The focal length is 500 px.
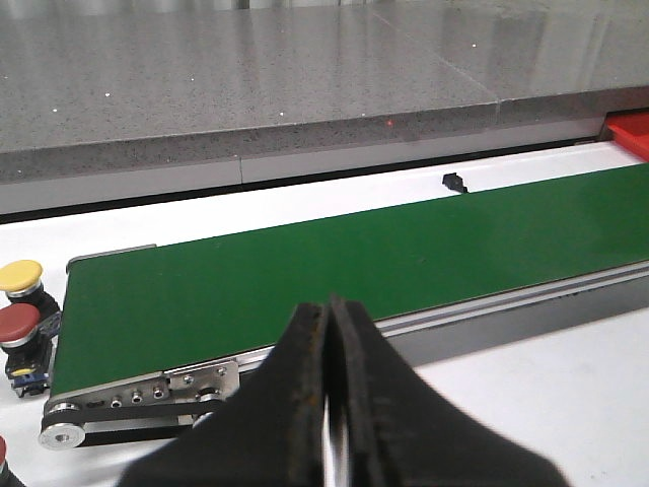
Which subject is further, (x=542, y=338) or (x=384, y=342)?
(x=542, y=338)

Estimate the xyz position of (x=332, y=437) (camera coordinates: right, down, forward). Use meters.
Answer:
(0.002, 0.048, 0.112)

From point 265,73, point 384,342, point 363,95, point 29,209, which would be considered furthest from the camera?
point 265,73

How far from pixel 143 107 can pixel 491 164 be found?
506 millimetres

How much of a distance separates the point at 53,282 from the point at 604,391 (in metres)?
0.549

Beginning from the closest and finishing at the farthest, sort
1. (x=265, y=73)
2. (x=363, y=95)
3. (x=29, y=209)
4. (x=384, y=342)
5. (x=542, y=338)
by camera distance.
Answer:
1. (x=384, y=342)
2. (x=542, y=338)
3. (x=29, y=209)
4. (x=363, y=95)
5. (x=265, y=73)

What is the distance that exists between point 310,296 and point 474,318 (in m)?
0.144

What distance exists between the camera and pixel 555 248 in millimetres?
480

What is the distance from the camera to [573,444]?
39.4 cm

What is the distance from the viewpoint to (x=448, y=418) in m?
0.070

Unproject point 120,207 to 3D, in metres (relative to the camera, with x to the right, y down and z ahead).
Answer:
(-0.271, -0.018, 0.661)

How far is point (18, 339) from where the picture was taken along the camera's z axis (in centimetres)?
39.0

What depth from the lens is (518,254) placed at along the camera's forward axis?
18.63 inches

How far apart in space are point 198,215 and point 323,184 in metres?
0.180

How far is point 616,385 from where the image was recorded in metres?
0.438

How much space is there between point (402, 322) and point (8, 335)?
1.005ft

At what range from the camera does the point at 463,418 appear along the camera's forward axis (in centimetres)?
7.0

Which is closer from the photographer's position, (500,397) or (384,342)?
(384,342)

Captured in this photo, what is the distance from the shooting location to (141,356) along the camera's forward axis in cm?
37.3

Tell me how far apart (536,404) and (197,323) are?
11.47 inches

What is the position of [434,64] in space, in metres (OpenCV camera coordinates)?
(0.182, -0.261, 0.833)

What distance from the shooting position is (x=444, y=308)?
420 mm

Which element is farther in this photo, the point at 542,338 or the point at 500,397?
the point at 542,338
